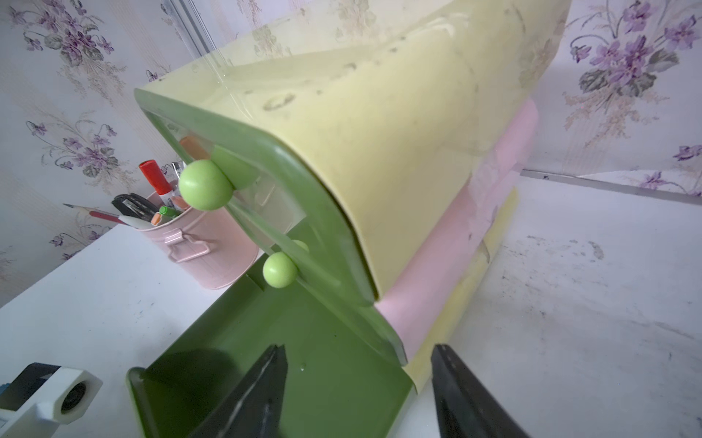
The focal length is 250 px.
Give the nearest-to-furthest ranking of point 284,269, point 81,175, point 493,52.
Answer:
point 493,52, point 284,269, point 81,175

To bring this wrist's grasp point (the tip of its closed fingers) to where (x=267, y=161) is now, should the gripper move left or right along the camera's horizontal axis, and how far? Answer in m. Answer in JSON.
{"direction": "left", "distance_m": 0.022}

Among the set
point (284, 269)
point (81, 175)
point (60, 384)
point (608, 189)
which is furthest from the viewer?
point (81, 175)

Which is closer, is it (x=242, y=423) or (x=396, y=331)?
(x=242, y=423)

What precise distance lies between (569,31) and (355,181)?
355 millimetres

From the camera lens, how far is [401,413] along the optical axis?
0.620 ft

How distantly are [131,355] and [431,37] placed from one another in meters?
0.418

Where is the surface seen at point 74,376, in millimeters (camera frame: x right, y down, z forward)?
(-224, 119, 198)

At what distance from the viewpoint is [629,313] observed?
0.208 metres

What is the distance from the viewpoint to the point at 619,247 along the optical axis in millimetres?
245

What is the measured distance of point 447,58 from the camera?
0.084m

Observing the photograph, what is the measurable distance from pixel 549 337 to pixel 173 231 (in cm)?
36.9

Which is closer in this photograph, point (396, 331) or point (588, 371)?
point (396, 331)

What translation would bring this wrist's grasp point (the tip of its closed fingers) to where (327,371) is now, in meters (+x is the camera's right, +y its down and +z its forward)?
(-0.025, 0.082, 0.132)

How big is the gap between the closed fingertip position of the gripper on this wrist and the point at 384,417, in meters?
0.141

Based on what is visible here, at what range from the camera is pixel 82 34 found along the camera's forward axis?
45.7cm

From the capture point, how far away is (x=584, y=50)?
10.49 inches

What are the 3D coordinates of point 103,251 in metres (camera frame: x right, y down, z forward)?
(-0.465, 0.059, 0.458)

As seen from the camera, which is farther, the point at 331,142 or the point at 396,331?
the point at 396,331

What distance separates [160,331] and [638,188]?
615mm

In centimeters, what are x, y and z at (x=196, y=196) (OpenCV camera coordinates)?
(-7.3, -0.9, 11.5)

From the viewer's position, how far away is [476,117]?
0.102 meters

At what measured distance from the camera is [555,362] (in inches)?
7.76

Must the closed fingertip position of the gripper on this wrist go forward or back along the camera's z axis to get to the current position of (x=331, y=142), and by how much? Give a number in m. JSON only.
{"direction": "back", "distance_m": 0.034}

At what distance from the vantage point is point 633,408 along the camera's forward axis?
0.561ft

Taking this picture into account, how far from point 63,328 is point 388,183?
53.2 centimetres

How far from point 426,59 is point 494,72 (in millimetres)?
43
